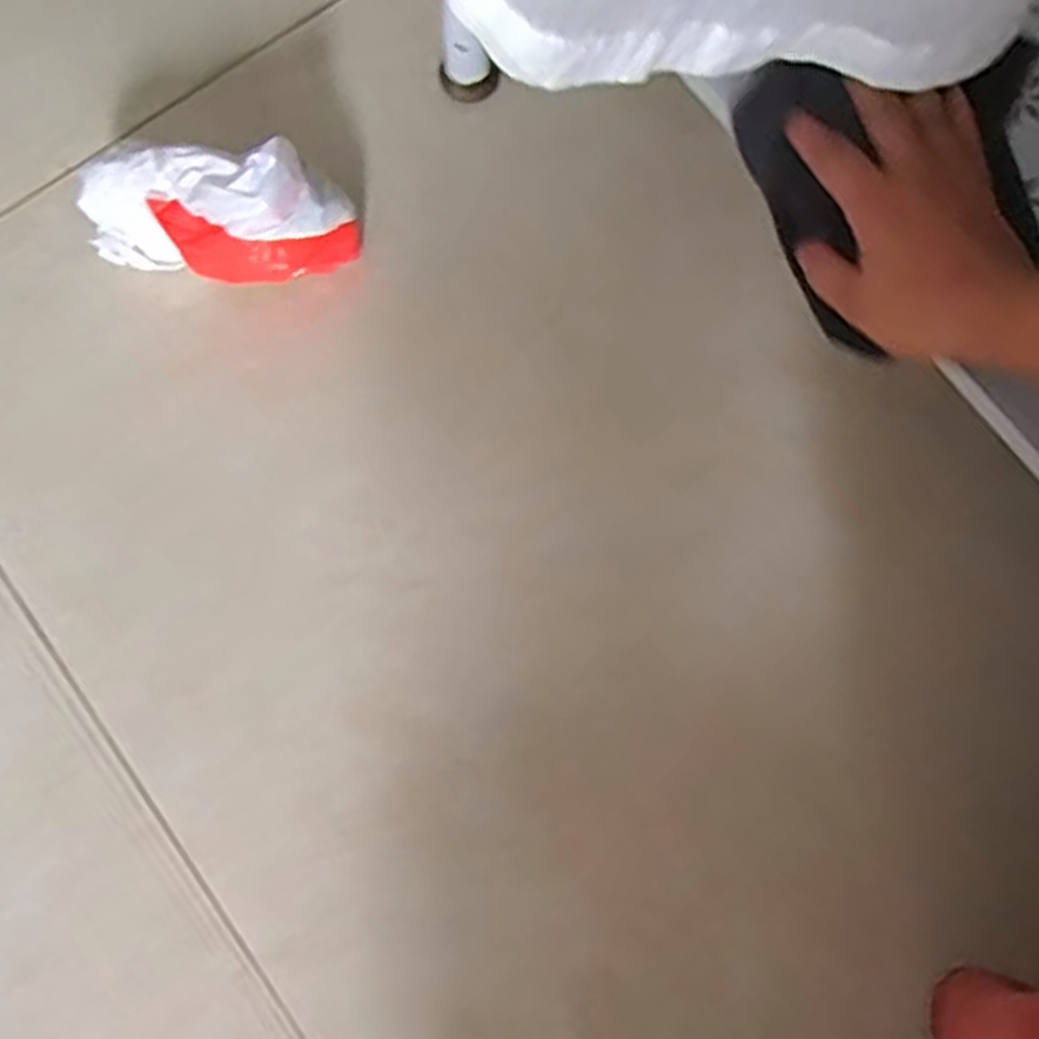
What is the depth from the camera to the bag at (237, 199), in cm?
52.5
